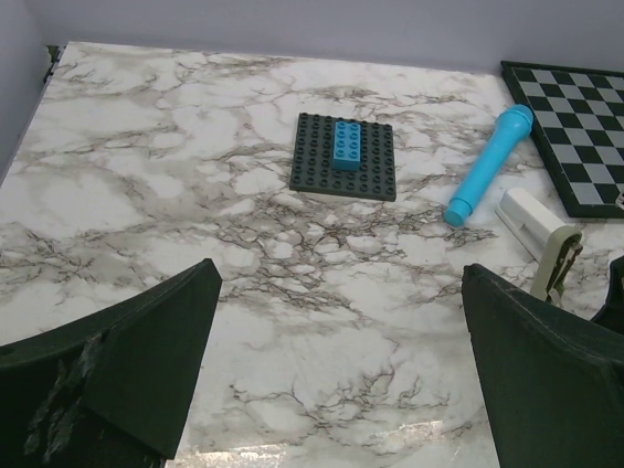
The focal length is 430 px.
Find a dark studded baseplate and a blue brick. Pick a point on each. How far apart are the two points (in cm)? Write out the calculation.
Dark studded baseplate: at (313, 172), depth: about 51.9 cm
Blue brick: at (347, 134), depth: about 53.9 cm
Gap in the image plane: about 6.5 cm
Depth gap = 53.9 - 51.9 = 2.0 cm
Distance = sqrt(gap in the image plane^2 + depth gap^2) = sqrt(6.5^2 + 2.0^2) = 6.8 cm
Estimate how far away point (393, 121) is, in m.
0.613
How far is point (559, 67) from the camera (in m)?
0.737
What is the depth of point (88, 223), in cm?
44.3
